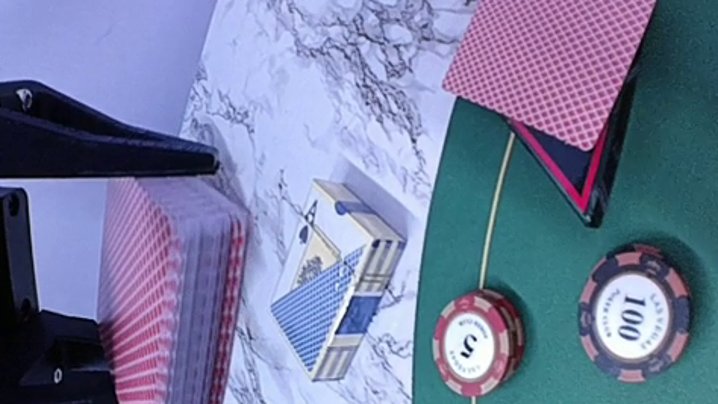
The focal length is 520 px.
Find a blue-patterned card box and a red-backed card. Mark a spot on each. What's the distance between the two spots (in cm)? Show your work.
Blue-patterned card box: pixel (346, 251), depth ≈ 25.4 cm
Red-backed card: pixel (555, 37), depth ≈ 16.2 cm
Difference in the image plane ≈ 10.5 cm
Depth difference = 25.4 - 16.2 = 9.2 cm
Total distance = √(difference in the image plane² + depth difference²) = √(10.5² + 9.2²) = 14.0 cm
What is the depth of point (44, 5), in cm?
47.1
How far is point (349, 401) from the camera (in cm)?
27.5
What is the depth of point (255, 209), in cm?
39.3
